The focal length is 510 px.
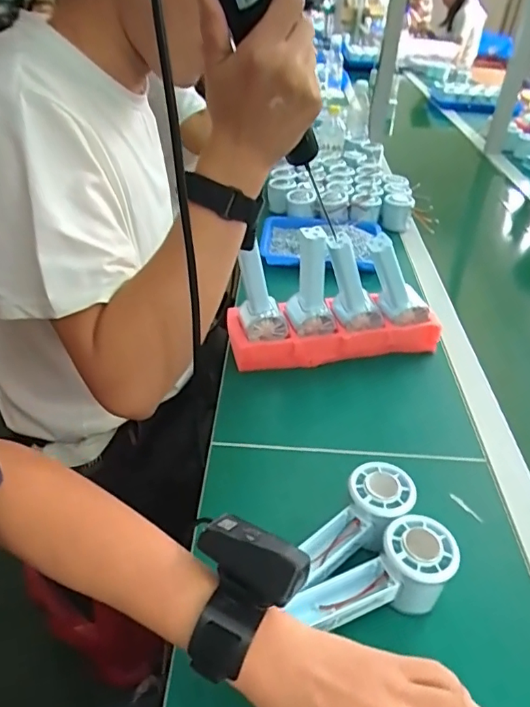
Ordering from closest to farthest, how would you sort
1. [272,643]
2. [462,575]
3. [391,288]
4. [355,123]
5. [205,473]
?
[272,643]
[462,575]
[205,473]
[391,288]
[355,123]

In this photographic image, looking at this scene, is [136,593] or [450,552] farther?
[450,552]

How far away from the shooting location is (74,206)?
483mm

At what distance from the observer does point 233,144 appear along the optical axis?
1.409 feet

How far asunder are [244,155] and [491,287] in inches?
74.60

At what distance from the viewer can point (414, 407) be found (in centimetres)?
66.4

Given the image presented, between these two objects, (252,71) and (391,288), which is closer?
(252,71)

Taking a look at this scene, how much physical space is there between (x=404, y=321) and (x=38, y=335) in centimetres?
46.9

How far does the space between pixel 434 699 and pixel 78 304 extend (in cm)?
38.9

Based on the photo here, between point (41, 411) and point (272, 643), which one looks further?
point (41, 411)

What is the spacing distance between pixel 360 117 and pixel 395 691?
1.495 m

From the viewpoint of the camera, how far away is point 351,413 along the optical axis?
64.4 cm

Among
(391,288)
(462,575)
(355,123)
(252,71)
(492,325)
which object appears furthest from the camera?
(492,325)

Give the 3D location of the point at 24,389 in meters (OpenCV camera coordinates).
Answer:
(-0.322, 0.048, 0.690)

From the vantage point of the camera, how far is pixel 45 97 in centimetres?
46.2

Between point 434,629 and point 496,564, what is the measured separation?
0.312 feet

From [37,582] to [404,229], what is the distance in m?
0.981

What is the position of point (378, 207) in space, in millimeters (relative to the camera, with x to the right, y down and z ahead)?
(224, -288, 1015)

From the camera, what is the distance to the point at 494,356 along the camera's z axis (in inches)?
80.63

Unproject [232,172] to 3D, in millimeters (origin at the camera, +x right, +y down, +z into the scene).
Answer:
(-29, -162, 461)

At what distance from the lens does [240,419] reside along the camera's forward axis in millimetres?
589

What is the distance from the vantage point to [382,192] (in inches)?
41.60

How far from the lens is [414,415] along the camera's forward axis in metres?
0.657
